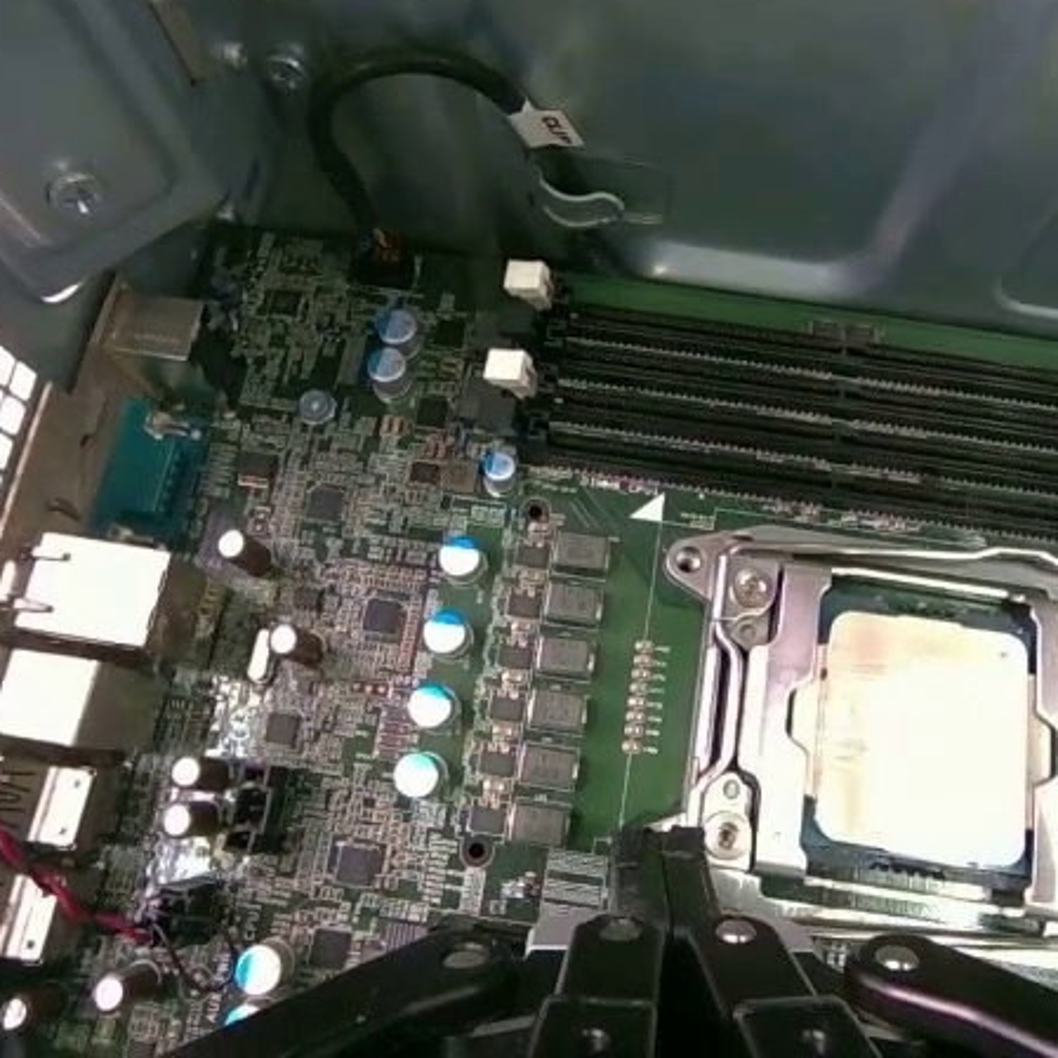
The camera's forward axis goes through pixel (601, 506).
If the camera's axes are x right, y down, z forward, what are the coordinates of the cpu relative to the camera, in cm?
(6.0, 4.4, 17.4)
